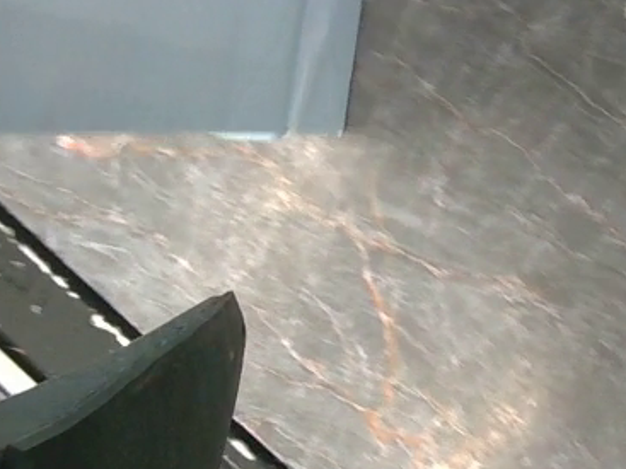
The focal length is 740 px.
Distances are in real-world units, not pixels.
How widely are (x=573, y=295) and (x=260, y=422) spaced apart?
0.141m

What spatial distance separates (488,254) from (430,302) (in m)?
0.030

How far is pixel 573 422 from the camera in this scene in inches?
10.52

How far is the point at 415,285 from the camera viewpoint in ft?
0.934

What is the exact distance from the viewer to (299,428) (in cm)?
31.0

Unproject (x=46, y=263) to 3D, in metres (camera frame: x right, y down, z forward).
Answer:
(-0.113, 0.013, 0.346)

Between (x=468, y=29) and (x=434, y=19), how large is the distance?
0.044ft

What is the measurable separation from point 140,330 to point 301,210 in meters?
0.091

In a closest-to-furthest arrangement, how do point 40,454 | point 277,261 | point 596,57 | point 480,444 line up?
1. point 40,454
2. point 596,57
3. point 480,444
4. point 277,261

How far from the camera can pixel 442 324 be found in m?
0.282

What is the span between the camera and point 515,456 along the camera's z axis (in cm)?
27.7

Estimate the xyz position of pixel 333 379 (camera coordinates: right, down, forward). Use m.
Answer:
(0.010, 0.059, 0.302)

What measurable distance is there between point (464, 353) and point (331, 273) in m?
0.061

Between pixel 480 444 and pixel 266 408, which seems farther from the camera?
pixel 266 408

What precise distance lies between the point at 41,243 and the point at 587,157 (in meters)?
0.235

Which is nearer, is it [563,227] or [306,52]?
[563,227]

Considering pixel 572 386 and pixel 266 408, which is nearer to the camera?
pixel 572 386

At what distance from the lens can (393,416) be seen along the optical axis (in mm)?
294

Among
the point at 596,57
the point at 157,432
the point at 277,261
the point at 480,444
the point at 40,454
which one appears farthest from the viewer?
the point at 277,261

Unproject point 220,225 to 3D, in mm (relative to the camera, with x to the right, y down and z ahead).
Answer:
(-36, -3, 313)

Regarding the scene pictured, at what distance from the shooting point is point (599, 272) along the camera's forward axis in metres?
0.258

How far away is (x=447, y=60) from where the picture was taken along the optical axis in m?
0.270

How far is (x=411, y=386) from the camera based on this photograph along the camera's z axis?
0.951 feet
